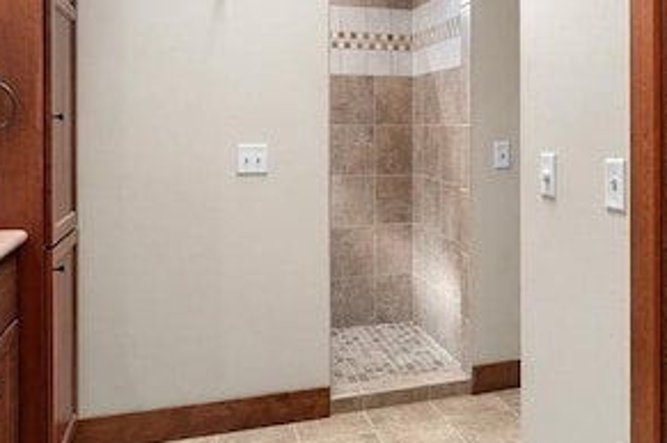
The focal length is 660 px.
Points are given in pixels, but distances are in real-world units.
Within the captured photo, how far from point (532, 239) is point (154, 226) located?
1.58 meters

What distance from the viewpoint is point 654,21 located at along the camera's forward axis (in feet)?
4.04

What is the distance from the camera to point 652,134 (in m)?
1.28

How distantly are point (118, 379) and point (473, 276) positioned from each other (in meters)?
1.53

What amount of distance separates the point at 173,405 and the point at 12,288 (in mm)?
972

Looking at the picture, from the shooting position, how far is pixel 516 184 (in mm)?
3057

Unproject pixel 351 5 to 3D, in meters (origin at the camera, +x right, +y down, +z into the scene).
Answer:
(0.12, -1.37, 4.06)

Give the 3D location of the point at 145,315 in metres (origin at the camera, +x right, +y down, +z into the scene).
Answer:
(-0.71, 0.35, 2.85)

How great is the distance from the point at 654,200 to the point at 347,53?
3.01 metres

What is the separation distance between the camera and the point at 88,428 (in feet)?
9.35

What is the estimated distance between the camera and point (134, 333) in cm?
285

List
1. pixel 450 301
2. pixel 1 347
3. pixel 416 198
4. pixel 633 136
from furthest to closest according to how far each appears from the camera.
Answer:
pixel 416 198
pixel 450 301
pixel 1 347
pixel 633 136

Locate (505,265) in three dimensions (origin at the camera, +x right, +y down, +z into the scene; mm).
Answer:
(831, 202, 3106)

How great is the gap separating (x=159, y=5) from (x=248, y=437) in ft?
5.80

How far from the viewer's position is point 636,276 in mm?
1384

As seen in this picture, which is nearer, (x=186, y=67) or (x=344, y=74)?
(x=186, y=67)

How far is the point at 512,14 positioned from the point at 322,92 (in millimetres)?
997

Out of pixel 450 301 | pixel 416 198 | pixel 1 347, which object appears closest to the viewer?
pixel 1 347

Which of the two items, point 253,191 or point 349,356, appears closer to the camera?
point 253,191

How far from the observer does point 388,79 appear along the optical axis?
4.13 m

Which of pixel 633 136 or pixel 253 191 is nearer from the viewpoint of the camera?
pixel 633 136

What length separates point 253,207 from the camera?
2875 mm

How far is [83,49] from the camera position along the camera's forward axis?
266cm
